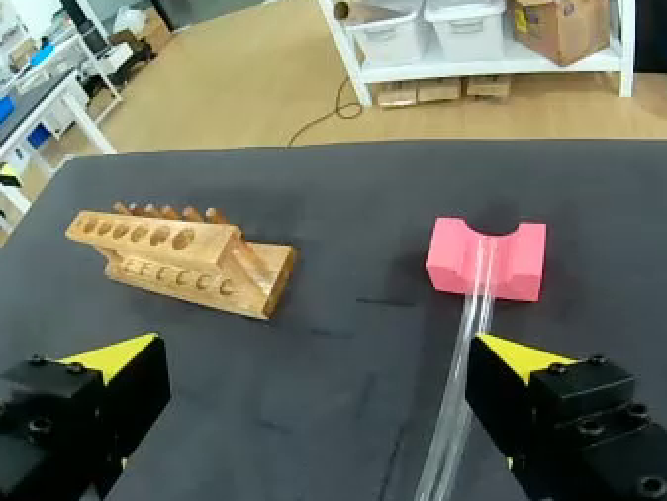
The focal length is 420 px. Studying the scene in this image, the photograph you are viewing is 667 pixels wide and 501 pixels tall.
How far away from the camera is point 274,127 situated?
195.5 cm

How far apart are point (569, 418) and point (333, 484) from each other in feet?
0.74

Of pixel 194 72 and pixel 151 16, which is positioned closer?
pixel 194 72

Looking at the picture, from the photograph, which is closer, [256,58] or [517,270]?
[517,270]

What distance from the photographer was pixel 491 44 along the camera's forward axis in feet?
4.37

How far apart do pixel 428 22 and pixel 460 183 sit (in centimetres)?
146.6

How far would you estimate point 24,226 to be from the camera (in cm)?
65.2

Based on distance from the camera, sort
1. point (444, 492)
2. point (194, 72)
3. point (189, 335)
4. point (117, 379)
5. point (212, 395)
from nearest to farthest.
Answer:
1. point (117, 379)
2. point (444, 492)
3. point (212, 395)
4. point (189, 335)
5. point (194, 72)

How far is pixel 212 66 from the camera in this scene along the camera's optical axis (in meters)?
2.75

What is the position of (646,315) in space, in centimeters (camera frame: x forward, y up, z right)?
(23.0, -5.4, 21.6)

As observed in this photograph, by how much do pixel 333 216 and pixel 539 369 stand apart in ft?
1.05

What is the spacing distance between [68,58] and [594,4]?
4.20 m

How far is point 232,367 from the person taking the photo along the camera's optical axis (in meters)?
0.33

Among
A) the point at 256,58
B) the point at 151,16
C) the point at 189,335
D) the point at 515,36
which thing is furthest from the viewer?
the point at 151,16

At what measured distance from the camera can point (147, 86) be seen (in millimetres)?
3041

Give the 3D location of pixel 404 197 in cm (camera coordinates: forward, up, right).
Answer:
(37.6, 4.8, 6.5)

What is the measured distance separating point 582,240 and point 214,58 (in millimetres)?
3124

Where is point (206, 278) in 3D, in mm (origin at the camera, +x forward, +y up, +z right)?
(380, -28, -118)

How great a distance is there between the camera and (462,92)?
160.2 centimetres

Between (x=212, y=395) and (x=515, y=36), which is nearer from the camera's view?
(x=212, y=395)

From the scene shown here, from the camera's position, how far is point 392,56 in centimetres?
153.7

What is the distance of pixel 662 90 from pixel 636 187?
1501 millimetres

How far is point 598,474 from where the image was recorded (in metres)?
0.05
